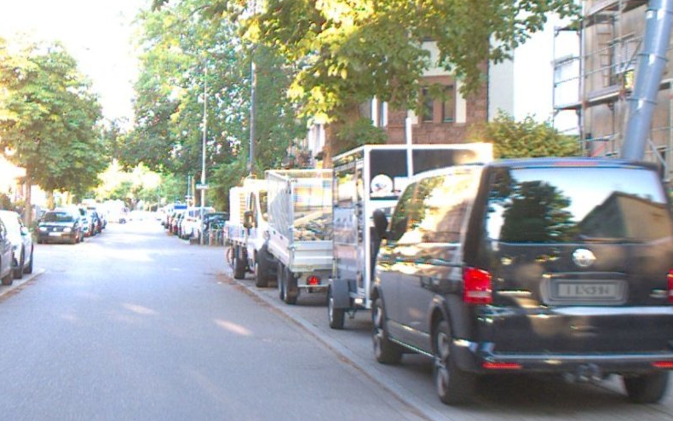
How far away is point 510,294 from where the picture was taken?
11.0m

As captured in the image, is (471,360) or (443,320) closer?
(471,360)

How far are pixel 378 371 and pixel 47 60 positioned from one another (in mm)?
51132

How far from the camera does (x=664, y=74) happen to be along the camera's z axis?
26.4 meters

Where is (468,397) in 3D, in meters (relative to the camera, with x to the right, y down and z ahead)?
(1.09, 1.48, 11.64)

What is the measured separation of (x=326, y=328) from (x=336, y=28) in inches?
389

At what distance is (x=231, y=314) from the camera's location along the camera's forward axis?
20743 mm

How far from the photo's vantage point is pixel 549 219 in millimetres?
11014

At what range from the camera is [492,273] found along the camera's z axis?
10.8 meters

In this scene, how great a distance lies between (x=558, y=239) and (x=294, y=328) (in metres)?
8.04

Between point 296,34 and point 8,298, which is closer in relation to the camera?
point 8,298

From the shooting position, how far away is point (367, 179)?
17098mm

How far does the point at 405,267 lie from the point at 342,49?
478 inches

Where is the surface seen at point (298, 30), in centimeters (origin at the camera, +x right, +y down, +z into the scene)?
(-80, -358, 2879)

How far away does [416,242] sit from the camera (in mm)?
13120

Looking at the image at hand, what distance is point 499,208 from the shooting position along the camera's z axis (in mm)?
11028

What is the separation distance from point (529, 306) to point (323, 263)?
11.7 meters

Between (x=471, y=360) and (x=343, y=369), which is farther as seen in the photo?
(x=343, y=369)

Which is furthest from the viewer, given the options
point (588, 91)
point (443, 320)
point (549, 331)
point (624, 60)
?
point (588, 91)

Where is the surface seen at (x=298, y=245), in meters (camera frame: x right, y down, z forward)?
(-0.62, 0.54, 22.43)

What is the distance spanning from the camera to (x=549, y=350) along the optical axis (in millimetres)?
10988

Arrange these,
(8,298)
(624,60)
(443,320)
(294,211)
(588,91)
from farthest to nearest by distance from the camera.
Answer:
(588,91) → (624,60) → (8,298) → (294,211) → (443,320)

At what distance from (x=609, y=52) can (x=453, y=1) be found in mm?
12960
